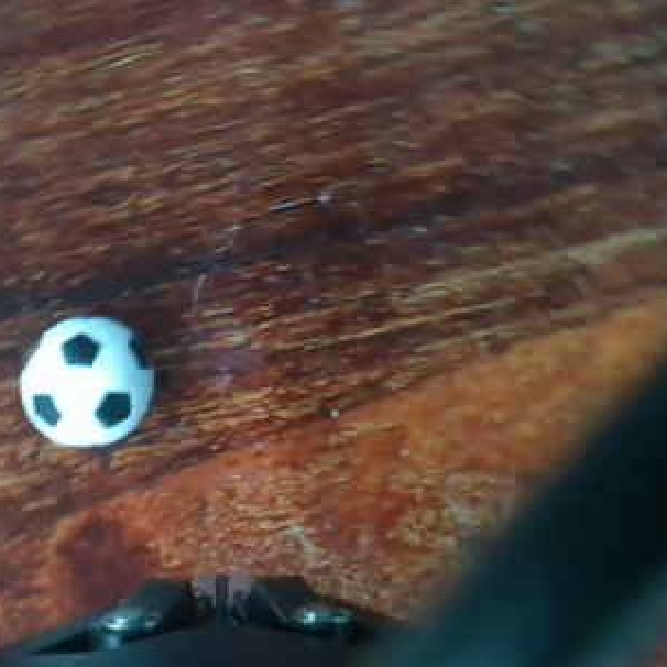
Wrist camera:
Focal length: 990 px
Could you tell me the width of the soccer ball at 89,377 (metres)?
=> ~0.035 metres
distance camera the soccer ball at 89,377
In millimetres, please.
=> ~259 millimetres
